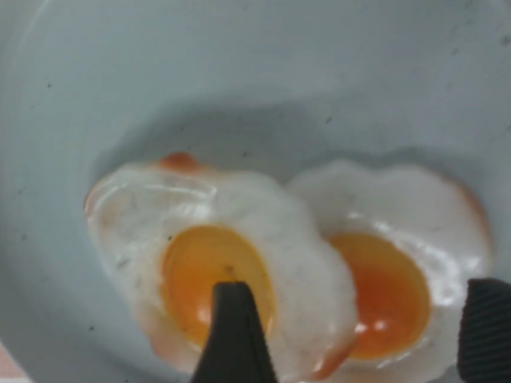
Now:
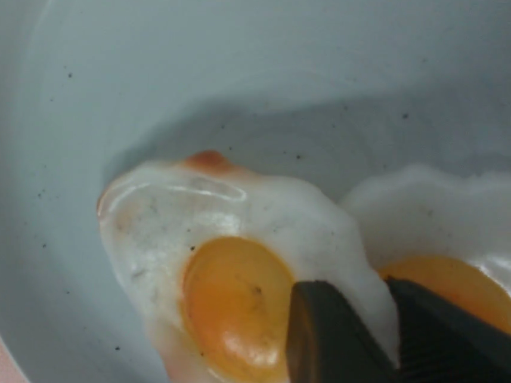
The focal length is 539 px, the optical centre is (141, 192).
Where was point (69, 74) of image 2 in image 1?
[49, 83]
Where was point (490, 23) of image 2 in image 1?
[394, 44]
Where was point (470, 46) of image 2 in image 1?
[379, 63]
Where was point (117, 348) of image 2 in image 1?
[91, 328]
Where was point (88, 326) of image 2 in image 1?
[65, 308]
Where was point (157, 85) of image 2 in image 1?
[127, 93]
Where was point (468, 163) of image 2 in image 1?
[380, 156]
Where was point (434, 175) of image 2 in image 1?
[354, 167]
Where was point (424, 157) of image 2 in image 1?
[346, 153]
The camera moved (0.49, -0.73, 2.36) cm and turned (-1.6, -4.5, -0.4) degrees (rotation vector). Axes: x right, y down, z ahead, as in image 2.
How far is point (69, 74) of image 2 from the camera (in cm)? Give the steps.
Match in image 1: (49, 83)
Lens distortion: small
With the camera's turn undone = (49, 83) rotated by (1.6, 4.5, 0.4) degrees = (92, 68)
Shift in x = 92 − 69 = 23 px
Pixels from centre = 92 − 141 = -49 px
Depth = (focal length × move right − pixels from centre × move ahead) ÷ shift = (539 × 0.49 − (-49) × 2.36) ÷ 23 = (264.11 − (-115.64)) ÷ 23 = 379.75 ÷ 23 = 16.5 cm
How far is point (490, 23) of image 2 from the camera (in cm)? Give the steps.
Match in image 1: (394, 44)
Lens distortion: small
With the camera's turn undone = (394, 44) rotated by (1.6, 4.5, 0.4) degrees = (451, 23)
Shift in x = 451 − 490 = -39 px
Pixels from centre = 451 − 141 = 310 px
Depth = (focal length × move right − pixels from centre × move ahead) ÷ shift = (539 × 0.49 − 310 × 2.36) ÷ (-39) = (264.11 − 731.6) ÷ (-39) = -467.49 ÷ (-39) = 12.0 cm
